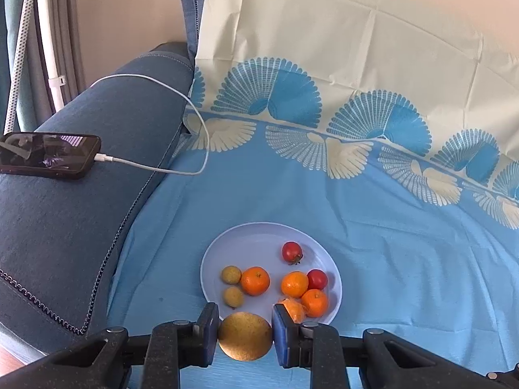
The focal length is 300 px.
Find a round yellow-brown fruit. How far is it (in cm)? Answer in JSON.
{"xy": [244, 336], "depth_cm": 12.9}
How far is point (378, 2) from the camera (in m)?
0.486
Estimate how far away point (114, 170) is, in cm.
36.7
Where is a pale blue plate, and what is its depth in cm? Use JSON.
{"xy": [255, 235], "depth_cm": 46.4}
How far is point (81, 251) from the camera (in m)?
0.307
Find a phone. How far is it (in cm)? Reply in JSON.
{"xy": [42, 155], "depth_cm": 29.4}
